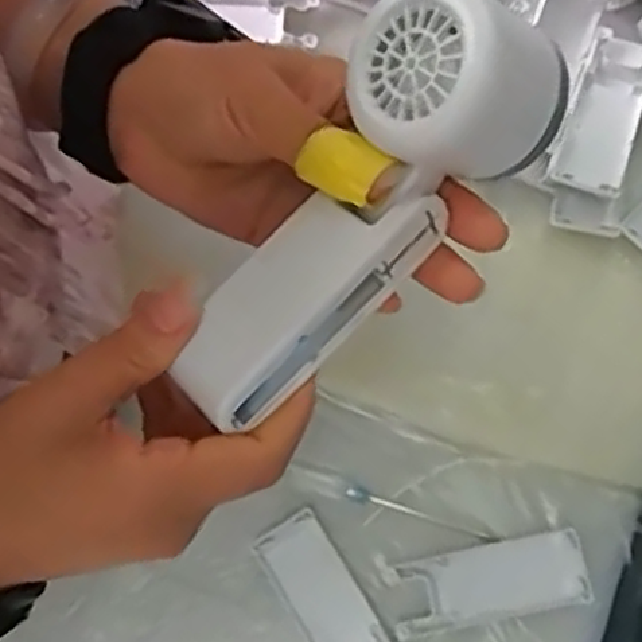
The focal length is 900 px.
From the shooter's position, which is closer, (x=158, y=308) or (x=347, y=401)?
(x=158, y=308)

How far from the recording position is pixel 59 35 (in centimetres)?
34.3

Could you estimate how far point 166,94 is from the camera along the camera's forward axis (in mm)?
309

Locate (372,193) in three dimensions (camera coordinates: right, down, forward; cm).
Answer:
(1.7, -4.2, 29.2)

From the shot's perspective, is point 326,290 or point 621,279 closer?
point 326,290

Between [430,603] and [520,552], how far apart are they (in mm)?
56

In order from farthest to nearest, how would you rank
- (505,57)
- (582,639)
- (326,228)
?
(582,639), (326,228), (505,57)

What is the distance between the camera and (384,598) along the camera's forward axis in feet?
1.610

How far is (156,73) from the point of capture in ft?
1.032

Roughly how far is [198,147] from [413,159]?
0.078m

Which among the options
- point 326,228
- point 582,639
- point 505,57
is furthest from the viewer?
point 582,639

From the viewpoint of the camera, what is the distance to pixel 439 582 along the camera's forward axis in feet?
1.612

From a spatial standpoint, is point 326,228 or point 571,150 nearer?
point 326,228

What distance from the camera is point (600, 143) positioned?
0.519 meters

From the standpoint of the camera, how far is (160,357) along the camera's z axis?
0.293 meters

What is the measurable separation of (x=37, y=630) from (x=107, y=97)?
316 millimetres

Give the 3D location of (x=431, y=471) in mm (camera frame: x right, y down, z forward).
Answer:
(62, 84, 506)

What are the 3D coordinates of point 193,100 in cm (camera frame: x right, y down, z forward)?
(-4.4, -7.5, 30.6)

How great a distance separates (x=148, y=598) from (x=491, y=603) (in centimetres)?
18.7

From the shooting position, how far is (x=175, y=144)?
0.319m

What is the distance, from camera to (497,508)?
0.499m

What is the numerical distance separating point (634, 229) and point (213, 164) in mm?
279

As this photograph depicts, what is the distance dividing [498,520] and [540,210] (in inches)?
7.01
